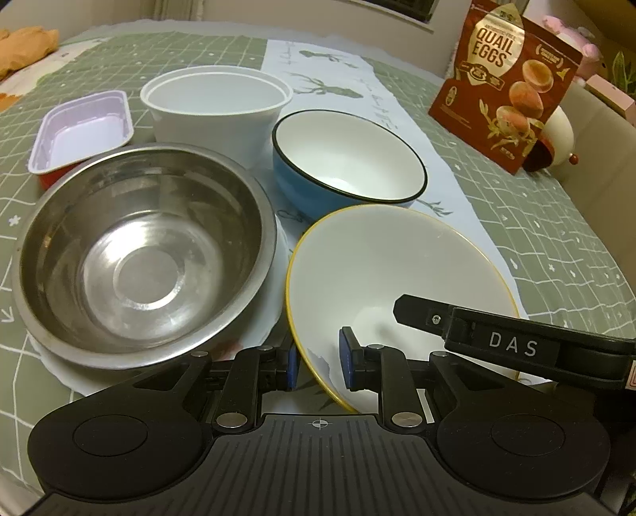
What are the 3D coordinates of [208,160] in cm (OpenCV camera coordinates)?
(-8.1, -7.5, 19.9)

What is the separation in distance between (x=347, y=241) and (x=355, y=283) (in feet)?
0.10

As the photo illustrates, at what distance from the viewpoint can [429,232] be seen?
199 mm

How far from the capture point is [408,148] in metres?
0.27

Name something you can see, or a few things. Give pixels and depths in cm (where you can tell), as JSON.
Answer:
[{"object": "yellow-rimmed bowl", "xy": [393, 273], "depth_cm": 20.6}, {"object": "quail egg bag", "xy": [505, 83], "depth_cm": 45.2}, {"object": "blue bowl", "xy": [350, 167], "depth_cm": 30.2}, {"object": "steel bowl", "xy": [139, 258], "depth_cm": 19.2}, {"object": "white tub", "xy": [214, 106], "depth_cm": 29.4}, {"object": "white plate", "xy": [274, 317]}]

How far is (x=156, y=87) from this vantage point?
0.23 metres

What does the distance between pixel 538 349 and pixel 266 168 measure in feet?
0.92

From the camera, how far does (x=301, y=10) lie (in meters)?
1.47

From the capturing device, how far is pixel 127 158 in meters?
0.18

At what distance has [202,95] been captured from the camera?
0.28 m

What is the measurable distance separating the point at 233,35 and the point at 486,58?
0.73 m

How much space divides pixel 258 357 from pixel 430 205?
0.986ft

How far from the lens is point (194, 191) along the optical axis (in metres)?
0.21

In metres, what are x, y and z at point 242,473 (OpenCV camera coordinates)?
(-0.014, 0.039, 0.044)

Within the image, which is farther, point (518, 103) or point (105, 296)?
point (518, 103)

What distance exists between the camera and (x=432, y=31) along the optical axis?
1.53 m

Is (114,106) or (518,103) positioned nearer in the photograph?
(114,106)

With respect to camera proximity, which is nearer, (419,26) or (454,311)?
(454,311)
